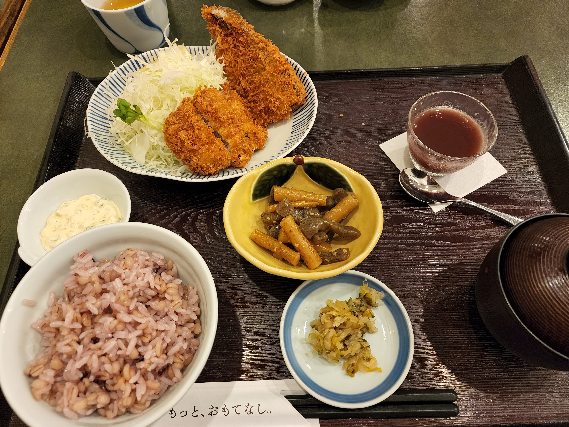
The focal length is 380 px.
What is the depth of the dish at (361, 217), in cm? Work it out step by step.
Endpoints: (223, 217), (383, 217)
Physical size: about 12.5 cm
Size in pixels = 383 - 223 = 160 px
Distance from the camera = focal length * physical size / size in pixels = 380 * 12.5 / 160 = 29.7 cm
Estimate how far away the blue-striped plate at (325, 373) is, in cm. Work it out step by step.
Endpoints: (349, 270), (349, 408)
Physical size: about 9.8 cm
Size in pixels = 408 - 270 = 138 px
Distance from the camera = focal length * physical size / size in pixels = 380 * 9.8 / 138 = 27.0 cm
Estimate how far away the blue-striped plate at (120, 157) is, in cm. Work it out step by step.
Endpoints: (86, 108), (313, 124)
Physical size: about 21.3 cm
Size in pixels = sqrt((313 - 86)^2 + (124 - 108)^2) = 228 px
Distance from the camera = focal length * physical size / size in pixels = 380 * 21.3 / 228 = 35.5 cm
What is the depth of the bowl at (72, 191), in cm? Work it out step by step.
Endpoints: (17, 238), (126, 187)
Physical size: about 9.6 cm
Size in pixels = sqrt((126 - 17)^2 + (238 - 187)^2) = 120 px
Distance from the camera = focal length * physical size / size in pixels = 380 * 9.6 / 120 = 30.4 cm
